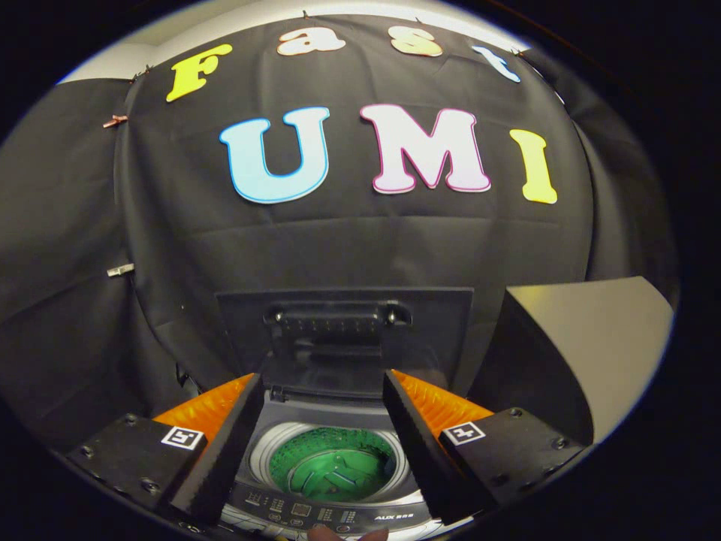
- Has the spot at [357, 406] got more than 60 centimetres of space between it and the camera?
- No
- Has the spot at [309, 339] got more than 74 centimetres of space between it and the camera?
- No
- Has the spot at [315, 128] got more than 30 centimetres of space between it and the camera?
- Yes
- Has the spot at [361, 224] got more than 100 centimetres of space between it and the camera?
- No
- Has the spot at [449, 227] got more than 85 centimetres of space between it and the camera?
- No
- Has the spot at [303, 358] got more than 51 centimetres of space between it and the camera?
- No
